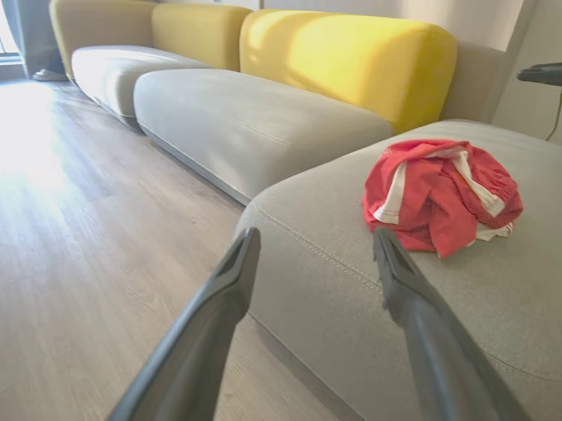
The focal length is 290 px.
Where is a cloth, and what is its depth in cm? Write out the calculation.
Position in the image: (441, 190)
Edges: (417, 250), (469, 144)
Apparent span = sqrt((469 - 417)**2 + (250 - 144)**2) = 118 px
Real span ~ 15.9 cm
Depth = focal length * real span / apparent span = 290 * 15.9 / 118 = 39.1 cm
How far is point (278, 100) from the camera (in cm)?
99.9
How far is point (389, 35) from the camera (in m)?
1.052
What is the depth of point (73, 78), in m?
2.047
